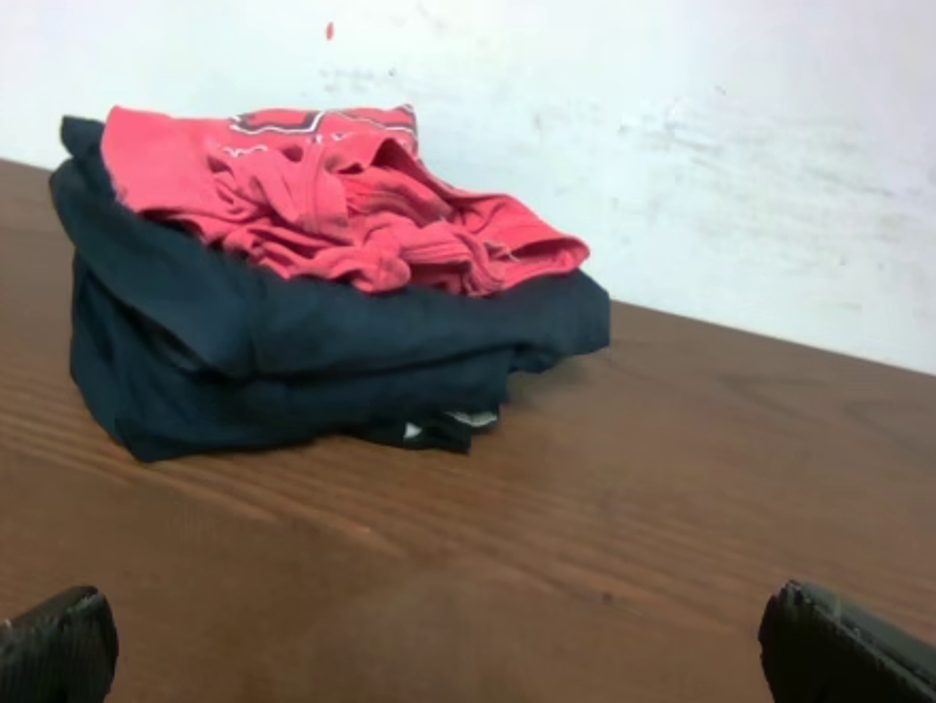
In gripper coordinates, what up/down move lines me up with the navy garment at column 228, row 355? 1.9 inches down
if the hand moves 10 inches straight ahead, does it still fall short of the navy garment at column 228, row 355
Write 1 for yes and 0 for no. 0
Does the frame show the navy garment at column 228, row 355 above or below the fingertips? above
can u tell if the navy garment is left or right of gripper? left
